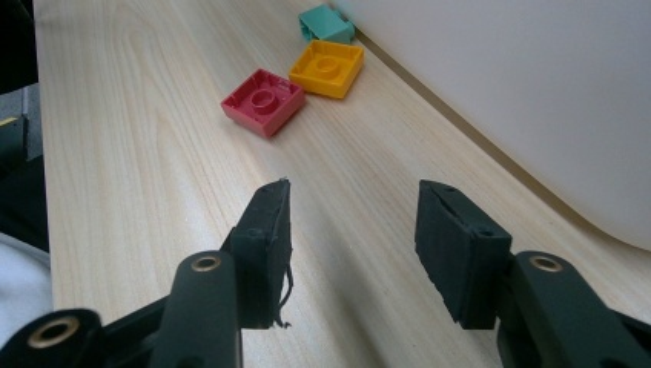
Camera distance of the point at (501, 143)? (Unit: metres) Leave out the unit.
0.139
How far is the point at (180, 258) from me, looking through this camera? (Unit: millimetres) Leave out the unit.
144
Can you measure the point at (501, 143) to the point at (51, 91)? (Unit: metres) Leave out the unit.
0.274
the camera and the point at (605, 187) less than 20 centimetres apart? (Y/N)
Y
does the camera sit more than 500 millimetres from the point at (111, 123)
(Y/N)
N
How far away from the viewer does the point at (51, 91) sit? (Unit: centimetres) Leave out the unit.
22.2
